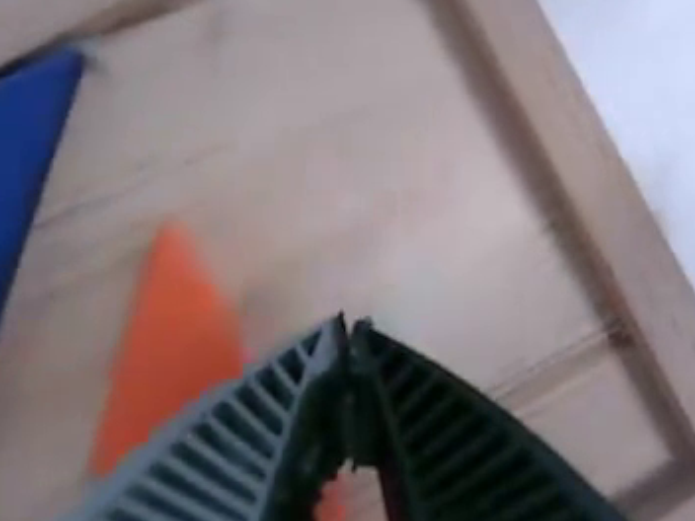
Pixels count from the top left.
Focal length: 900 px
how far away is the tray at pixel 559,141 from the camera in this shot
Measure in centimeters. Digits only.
12.3
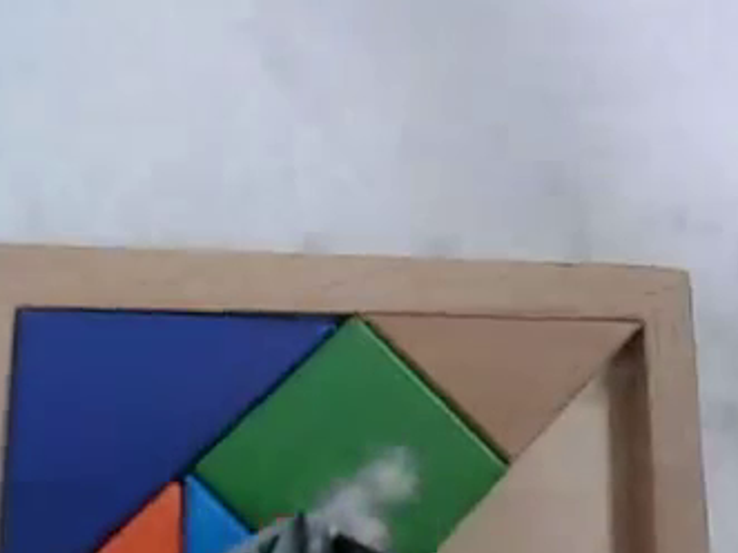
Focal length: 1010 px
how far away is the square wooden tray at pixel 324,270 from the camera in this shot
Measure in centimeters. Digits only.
14.6
